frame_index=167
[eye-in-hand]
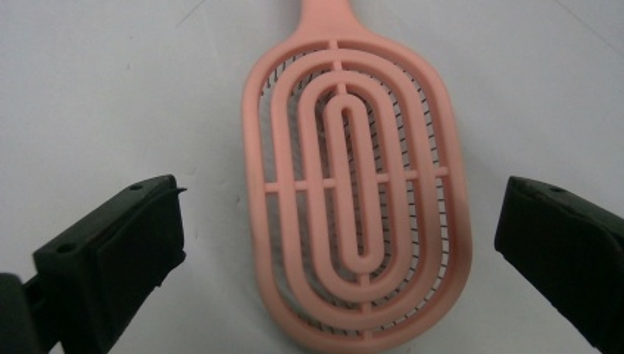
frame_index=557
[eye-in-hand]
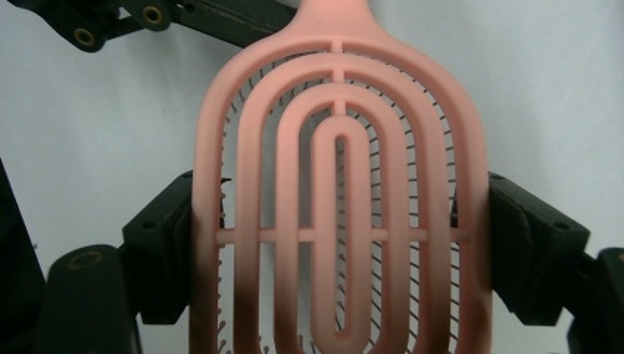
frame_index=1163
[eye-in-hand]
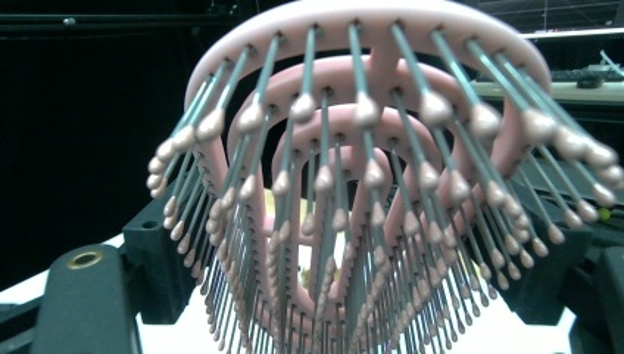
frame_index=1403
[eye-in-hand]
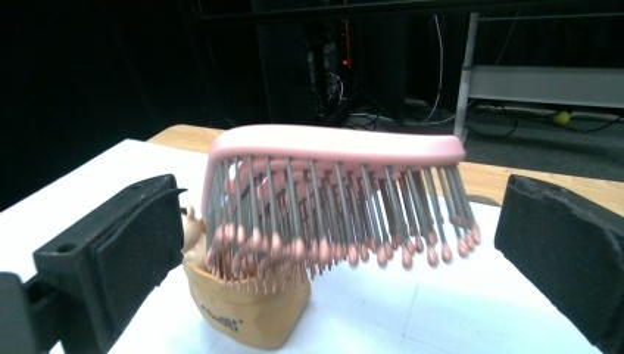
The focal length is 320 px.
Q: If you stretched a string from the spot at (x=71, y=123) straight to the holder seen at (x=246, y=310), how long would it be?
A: It's about 1178 millimetres.
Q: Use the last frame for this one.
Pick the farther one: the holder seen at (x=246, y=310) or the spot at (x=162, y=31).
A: It's the spot at (x=162, y=31).
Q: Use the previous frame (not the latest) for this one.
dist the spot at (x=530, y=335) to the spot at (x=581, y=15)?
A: About 1369 millimetres, straight-line.
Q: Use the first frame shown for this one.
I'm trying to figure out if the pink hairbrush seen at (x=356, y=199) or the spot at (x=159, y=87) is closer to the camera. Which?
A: The pink hairbrush seen at (x=356, y=199), it seems.
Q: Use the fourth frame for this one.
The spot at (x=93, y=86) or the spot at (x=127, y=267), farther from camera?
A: the spot at (x=93, y=86)
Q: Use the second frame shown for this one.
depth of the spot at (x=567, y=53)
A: Depth: 137 millimetres.
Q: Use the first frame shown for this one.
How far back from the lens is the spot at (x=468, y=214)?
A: Roughly 107 millimetres.
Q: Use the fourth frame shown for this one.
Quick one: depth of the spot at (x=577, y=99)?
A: The depth is 1320 millimetres.
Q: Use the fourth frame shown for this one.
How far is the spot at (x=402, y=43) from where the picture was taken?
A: Roughly 1408 millimetres.
